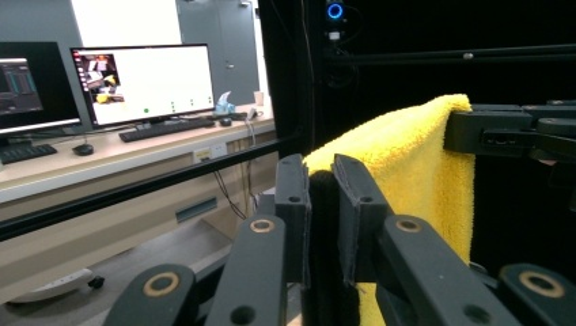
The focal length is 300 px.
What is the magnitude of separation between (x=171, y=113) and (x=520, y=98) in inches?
58.05

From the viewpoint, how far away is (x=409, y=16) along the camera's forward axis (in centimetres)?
104.4

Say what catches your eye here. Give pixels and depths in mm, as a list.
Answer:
- pale desk [102,154]: 1149 mm
- mouse [83,148]: 1161 mm
- keyboard [163,127]: 1474 mm

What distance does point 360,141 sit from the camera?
4.82 inches

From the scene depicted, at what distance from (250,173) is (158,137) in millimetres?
495

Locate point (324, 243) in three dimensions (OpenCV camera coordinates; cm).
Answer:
(1.1, 2.5, 9.0)

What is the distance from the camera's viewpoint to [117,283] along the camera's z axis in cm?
150.9

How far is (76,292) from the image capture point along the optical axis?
1465 millimetres

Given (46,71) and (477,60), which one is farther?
(46,71)

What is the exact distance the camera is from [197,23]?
4038 mm

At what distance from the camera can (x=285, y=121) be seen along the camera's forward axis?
1350 millimetres

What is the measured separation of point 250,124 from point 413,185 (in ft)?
4.546

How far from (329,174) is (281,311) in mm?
53

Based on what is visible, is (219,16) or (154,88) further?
(219,16)

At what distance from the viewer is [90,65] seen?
1305 millimetres

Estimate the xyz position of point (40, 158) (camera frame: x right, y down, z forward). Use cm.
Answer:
(-95.9, -1.7, 113.2)

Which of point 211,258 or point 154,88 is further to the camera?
point 211,258

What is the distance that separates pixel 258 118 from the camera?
1.604 m
